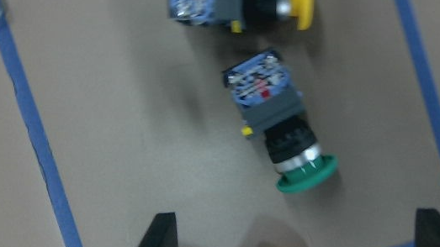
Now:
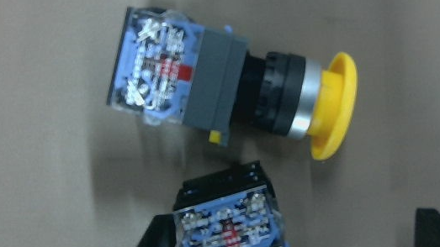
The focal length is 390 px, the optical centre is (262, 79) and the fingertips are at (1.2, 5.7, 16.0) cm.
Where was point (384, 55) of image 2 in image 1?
out of view
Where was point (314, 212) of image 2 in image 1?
[315, 78]
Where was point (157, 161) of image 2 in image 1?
[207, 61]
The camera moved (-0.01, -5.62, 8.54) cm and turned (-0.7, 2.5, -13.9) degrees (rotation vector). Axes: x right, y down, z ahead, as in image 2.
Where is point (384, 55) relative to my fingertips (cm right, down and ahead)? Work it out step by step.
Same point in image 1: out of view, so can't triangulate
Depth by eye ≈ 16.3 cm
Right of the camera = (x - centre x) × depth / focal length = (384 - 262) × 16.3 / 390 = 5.1 cm
Down from the camera = (y - centre y) × depth / focal length = (55 - 79) × 16.3 / 390 = -1.0 cm
Offset = (right, down, depth) - fingertips = (5.1, -1.0, 16.3) - (1.2, 5.7, 16.0) = (3.9, -6.7, 0.3) cm
Is that point where the fingertips would close? no
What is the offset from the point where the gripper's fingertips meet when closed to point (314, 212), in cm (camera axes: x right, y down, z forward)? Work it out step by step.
Same point in image 1: (315, 78)
Lens distortion: small
With the camera's turn undone = (315, 78) rotated by (0.7, -2.5, 13.9) degrees = (297, 84)
Disparity in y = 84 - 212 = -128 px
Pixels from centre = 84 - 79 = 5 px
Depth = (focal length × move down - pixels from centre × move ahead) / disparity = (390 × (-5.62) - 5 × 8.54) / (-128) = (-2191.8 - 42.7) / (-128) = -2234.5 / (-128) = 17.5 cm
Right of the camera = (x - centre x) × depth / focal length = (314 - 262) × 17.5 / 390 = 2.3 cm
Down from the camera = (y - centre y) × depth / focal length = (212 - 79) × 17.5 / 390 = 6.0 cm
Offset = (right, down, depth) - fingertips = (2.3, 6.0, 17.5) - (1.2, 5.7, 16.0) = (1.1, 0.3, 1.5) cm
Is that point where the fingertips would close? maybe
